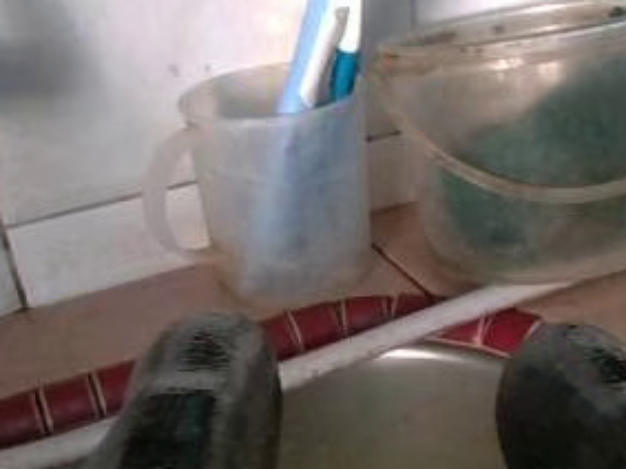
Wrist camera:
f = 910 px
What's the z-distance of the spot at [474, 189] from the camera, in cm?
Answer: Maybe 31.1 cm.
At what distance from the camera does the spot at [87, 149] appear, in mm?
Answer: About 355 mm.
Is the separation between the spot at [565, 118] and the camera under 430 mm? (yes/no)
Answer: yes
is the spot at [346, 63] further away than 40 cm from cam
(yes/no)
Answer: no
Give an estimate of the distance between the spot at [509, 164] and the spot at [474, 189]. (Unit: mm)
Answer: roughly 15 mm
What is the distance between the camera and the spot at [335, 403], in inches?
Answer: 12.8 in, roughly.
